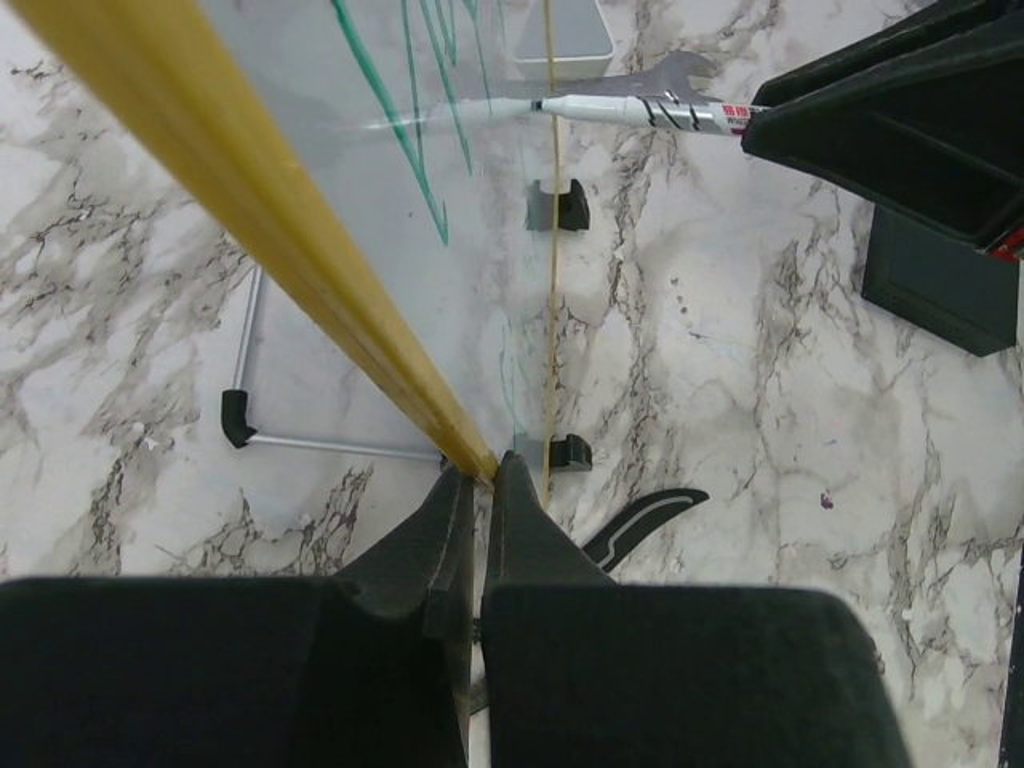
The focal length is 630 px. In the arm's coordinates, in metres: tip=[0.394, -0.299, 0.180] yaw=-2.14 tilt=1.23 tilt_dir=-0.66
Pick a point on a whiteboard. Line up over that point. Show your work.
Whiteboard: pixel (432, 199)
Spot straight below the gripper: (422, 545)
Offset right in the image: about -0.021 m
Offset up in the image: about 0.034 m
Image right, in the arm's axes = (cos(yaw), sin(yaw)) = (cos(-2.14), sin(-2.14)) = (-0.539, -0.842)
Image up, in the arm's axes = (-sin(yaw), cos(yaw)) = (0.842, -0.539)
Move = offset right * image right + offset up * image up = -0.021 * (-0.539, -0.842) + 0.034 * (0.842, -0.539) = (0.040, -0.001) m
Target = tip + move = (0.394, -0.299) + (0.040, -0.001) = (0.434, -0.300) m
Distance to move = sqrt(0.040^2 + (-0.001)^2) = 0.040 m
Lined up before the move (within 0.02 m)? 0.040 >= 0.02, so no
